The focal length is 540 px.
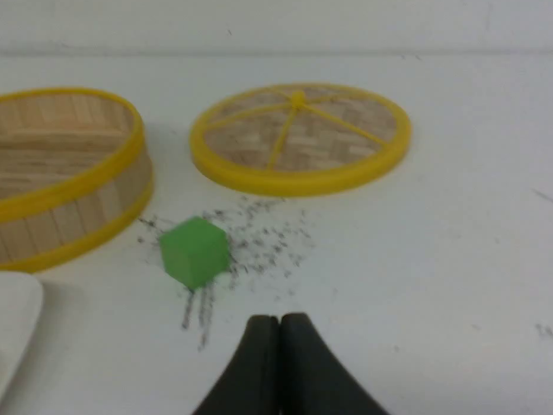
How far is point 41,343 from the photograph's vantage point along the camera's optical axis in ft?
1.107

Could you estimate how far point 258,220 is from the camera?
1.450 feet

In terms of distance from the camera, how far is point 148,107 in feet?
2.129

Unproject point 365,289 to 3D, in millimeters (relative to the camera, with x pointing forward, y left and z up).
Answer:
(367, -61, -56)

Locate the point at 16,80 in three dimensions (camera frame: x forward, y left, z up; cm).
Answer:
(74.9, 36.6, 17.9)

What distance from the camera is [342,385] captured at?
3.33 inches

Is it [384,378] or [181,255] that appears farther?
[181,255]

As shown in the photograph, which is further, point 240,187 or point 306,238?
point 240,187

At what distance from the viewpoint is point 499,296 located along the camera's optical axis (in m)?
0.356

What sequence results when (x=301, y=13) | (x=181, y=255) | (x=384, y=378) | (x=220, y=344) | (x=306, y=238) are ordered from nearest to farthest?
(x=384, y=378) → (x=220, y=344) → (x=181, y=255) → (x=306, y=238) → (x=301, y=13)

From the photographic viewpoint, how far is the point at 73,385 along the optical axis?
309mm

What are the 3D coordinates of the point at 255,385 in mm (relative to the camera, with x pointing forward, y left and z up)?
(84, 3, -28)

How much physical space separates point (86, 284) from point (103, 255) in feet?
0.111

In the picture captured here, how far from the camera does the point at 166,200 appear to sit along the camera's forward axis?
47.3cm

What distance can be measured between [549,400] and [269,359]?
25.6 cm

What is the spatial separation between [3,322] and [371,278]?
0.814ft

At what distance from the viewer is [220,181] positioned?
1.603ft

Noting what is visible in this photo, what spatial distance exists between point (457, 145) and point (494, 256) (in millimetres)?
173

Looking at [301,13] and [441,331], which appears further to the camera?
[301,13]

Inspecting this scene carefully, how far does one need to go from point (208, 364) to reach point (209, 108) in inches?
13.30

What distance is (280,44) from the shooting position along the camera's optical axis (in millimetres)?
781

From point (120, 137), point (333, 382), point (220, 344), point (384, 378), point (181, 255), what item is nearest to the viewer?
point (333, 382)

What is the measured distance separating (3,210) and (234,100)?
0.957 feet
